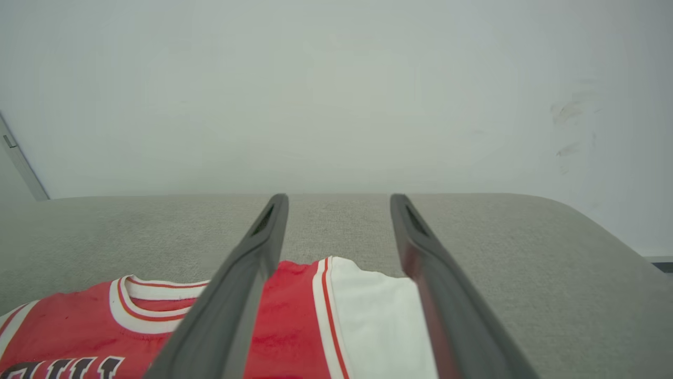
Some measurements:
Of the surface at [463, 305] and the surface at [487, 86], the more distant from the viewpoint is the surface at [487, 86].
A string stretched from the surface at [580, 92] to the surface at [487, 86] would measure 18.7cm.
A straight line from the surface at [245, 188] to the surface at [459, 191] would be 52.3cm long.
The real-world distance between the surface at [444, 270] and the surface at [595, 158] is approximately 72.1cm.
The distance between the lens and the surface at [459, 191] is 60.1cm.
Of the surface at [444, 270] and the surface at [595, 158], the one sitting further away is the surface at [595, 158].
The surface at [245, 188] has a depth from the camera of 65.0cm.
